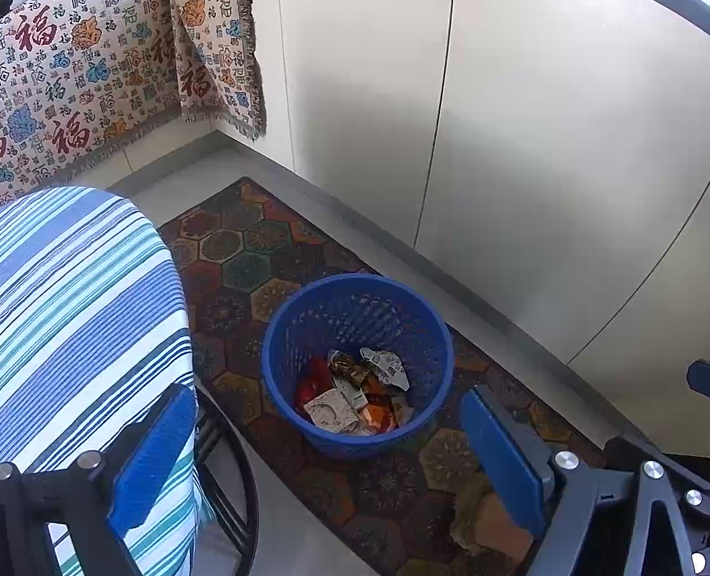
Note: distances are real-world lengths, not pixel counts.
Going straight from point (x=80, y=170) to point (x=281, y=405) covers 0.964m.
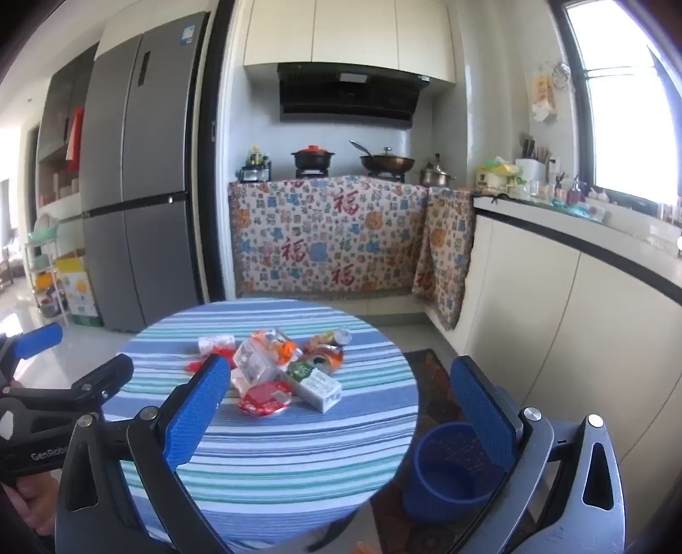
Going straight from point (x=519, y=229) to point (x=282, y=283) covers 1.056m.
